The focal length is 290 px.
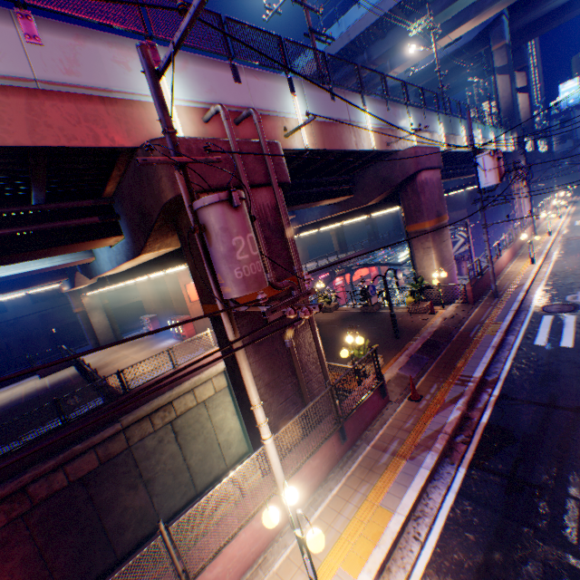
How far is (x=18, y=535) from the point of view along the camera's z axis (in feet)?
36.9

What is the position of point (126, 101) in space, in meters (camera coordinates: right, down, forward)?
(-3.90, -4.51, 6.92)

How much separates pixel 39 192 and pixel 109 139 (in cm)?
281

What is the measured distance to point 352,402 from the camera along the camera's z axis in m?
8.83

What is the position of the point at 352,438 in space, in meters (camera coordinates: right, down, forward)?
(1.82, 4.33, 8.48)

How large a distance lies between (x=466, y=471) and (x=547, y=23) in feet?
195

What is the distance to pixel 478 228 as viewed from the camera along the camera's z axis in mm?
56031

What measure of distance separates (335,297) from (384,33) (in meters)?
30.2

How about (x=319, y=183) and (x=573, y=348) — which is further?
(x=319, y=183)

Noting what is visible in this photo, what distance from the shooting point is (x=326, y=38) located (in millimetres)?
13180

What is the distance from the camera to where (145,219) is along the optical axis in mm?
8070

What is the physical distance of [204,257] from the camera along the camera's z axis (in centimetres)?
528

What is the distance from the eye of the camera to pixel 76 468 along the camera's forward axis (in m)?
12.5

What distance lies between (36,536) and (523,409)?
60.1 ft

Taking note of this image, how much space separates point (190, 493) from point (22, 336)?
34697mm

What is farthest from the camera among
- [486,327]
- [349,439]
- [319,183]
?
[319,183]

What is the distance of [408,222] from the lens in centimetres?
1752

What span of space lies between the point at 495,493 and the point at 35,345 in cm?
4724

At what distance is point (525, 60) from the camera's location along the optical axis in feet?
145

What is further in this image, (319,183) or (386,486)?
(319,183)

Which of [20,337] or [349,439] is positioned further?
[20,337]

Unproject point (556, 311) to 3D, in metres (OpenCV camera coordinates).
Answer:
(12.40, 0.99, 13.48)

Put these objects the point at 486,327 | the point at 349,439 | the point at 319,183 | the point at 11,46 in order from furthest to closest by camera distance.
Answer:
the point at 319,183 → the point at 486,327 → the point at 349,439 → the point at 11,46
